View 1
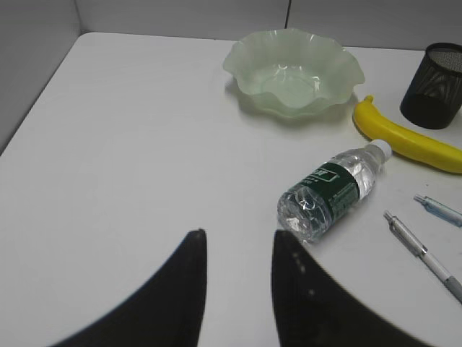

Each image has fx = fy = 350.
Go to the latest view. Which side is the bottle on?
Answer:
right
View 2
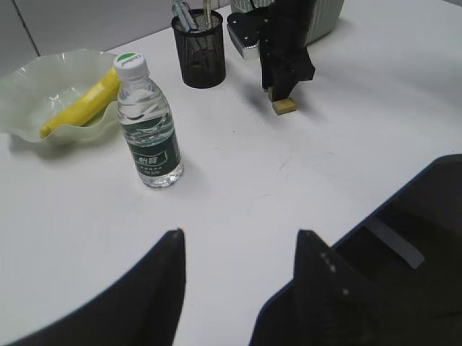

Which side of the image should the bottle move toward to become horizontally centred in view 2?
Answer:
right
